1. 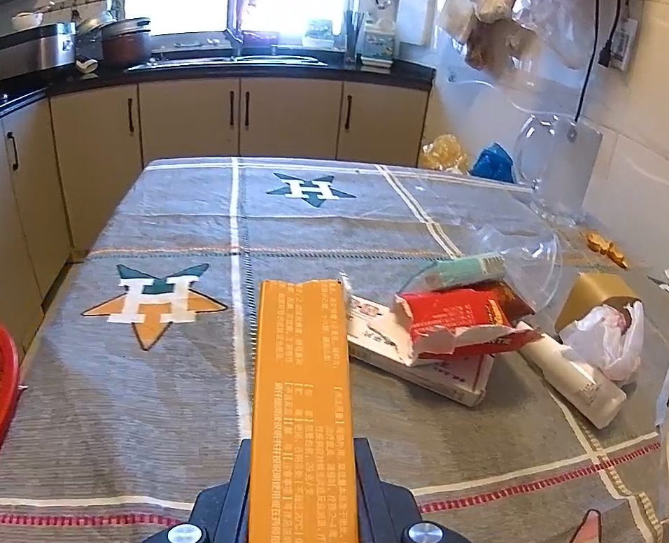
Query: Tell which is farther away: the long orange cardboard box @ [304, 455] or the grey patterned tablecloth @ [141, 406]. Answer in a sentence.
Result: The grey patterned tablecloth is farther.
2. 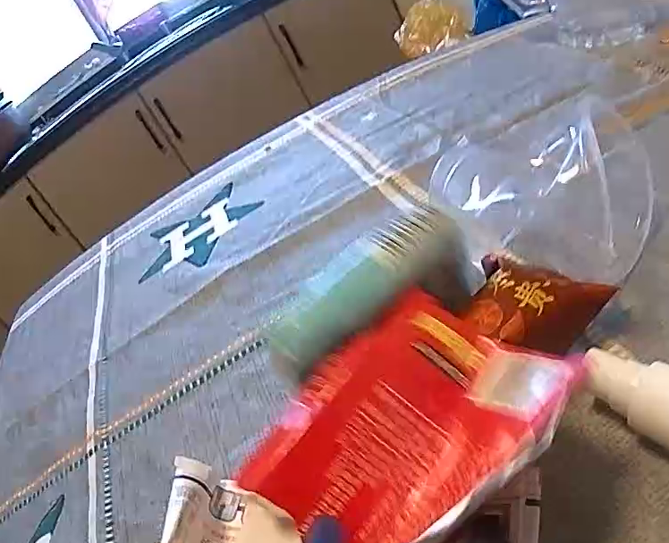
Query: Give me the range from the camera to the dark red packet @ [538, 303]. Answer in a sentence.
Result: The dark red packet @ [538, 303] sits about 0.161 m away.
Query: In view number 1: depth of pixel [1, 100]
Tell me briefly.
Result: Approximately 1.020 m.
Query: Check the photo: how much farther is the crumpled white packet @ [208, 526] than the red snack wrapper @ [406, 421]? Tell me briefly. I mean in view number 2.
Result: Close to 0.034 m.
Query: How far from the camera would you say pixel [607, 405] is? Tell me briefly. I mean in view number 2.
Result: Maybe 0.153 m.
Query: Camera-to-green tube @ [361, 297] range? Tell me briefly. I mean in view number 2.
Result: 0.158 m or so.
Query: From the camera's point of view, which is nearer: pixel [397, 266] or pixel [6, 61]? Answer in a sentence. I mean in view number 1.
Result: The closer one is pixel [397, 266].
